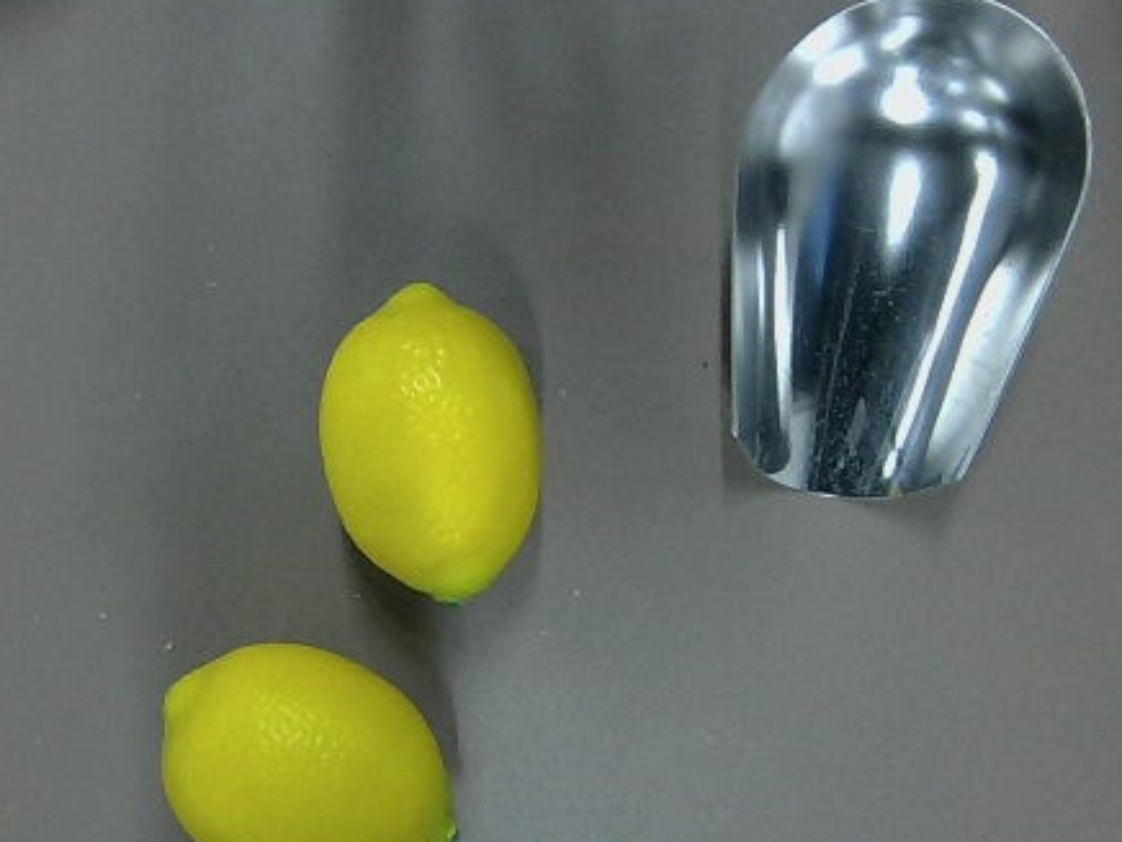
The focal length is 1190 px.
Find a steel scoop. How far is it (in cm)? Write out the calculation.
Pixel: (917, 140)
Endpoints: (766, 90), (1073, 217)
Size in pixels = sqrt((1073 - 766)^2 + (217 - 90)^2) = 332 px
True size ≈ 9.3 cm
Distance from the camera = focal length * true size / size in pixels = 1190 * 9.3 / 332 = 33.3 cm
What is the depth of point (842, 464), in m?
0.364
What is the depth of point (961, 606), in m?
0.372
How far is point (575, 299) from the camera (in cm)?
38.4
